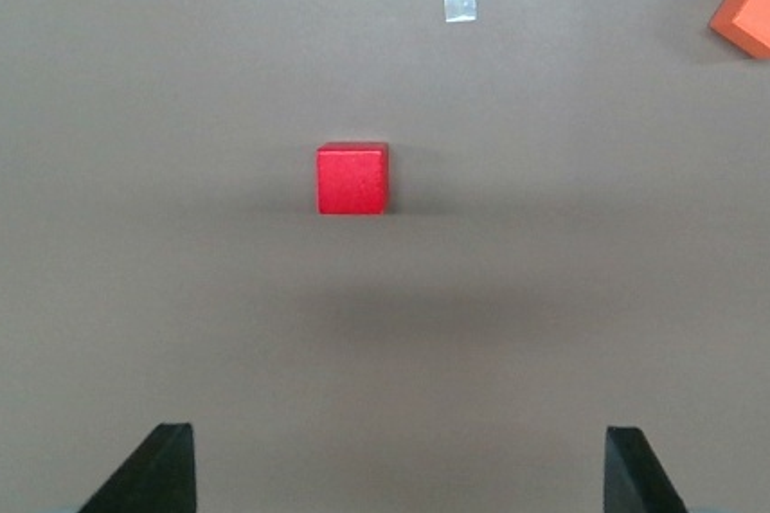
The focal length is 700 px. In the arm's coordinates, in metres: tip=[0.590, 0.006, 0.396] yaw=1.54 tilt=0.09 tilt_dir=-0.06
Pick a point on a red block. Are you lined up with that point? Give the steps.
Red block: pixel (353, 179)
Going straight down, the gripper lands at: (434, 167)
Offset right in the picture ~ -0.059 m
Offset up in the picture ~ 0.001 m
Picture right, in the arm's axes = (cos(yaw), sin(yaw)) = (cos(1.54), sin(1.54)) = (0.031, 1.000)
Picture up, in the arm's axes = (-sin(yaw), cos(yaw)) = (-1.000, 0.031)
Move = offset right * picture right + offset up * picture up = -0.059 * (0.031, 1.000) + 0.001 * (-1.000, 0.031) = (-0.003, -0.059) m
Target = tip + move = (0.590, 0.006) + (-0.003, -0.059) = (0.587, -0.053) m
Distance to move = sqrt((-0.003)**2 + (-0.059)**2) = 0.059 m
Lined up (within 0.02 m)? 0.059 >= 0.02, so no
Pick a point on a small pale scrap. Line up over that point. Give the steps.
Small pale scrap: pixel (461, 0)
Going straight down, the gripper lands at: (434, 167)
Offset right in the picture ~ 0.024 m
Offset up in the picture ~ 0.131 m
Picture right, in the arm's axes = (cos(yaw), sin(yaw)) = (cos(1.54), sin(1.54)) = (0.031, 1.000)
Picture up, in the arm's axes = (-sin(yaw), cos(yaw)) = (-1.000, 0.031)
Move = offset right * picture right + offset up * picture up = 0.024 * (0.031, 1.000) + 0.131 * (-1.000, 0.031) = (-0.130, 0.028) m
Target = tip + move = (0.590, 0.006) + (-0.130, 0.028) = (0.460, 0.034) m
Distance to move = sqrt((-0.130)**2 + 0.028**2) = 0.133 m
Lined up already (within 0.02 m)? 0.133 >= 0.02, so no
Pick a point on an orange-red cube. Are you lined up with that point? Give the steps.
Orange-red cube: pixel (765, 13)
Going straight down, the gripper lands at: (434, 167)
Offset right in the picture ~ 0.241 m
Offset up in the picture ~ 0.114 m
Picture right, in the arm's axes = (cos(yaw), sin(yaw)) = (cos(1.54), sin(1.54)) = (0.031, 1.000)
Picture up, in the arm's axes = (-sin(yaw), cos(yaw)) = (-1.000, 0.031)
Move = offset right * picture right + offset up * picture up = 0.241 * (0.031, 1.000) + 0.114 * (-1.000, 0.031) = (-0.107, 0.245) m
Target = tip + move = (0.590, 0.006) + (-0.107, 0.245) = (0.483, 0.251) m
Distance to move = sqrt((-0.107)**2 + 0.245**2) = 0.267 m
Lined up (within 0.02 m)? 0.267 >= 0.02, so no
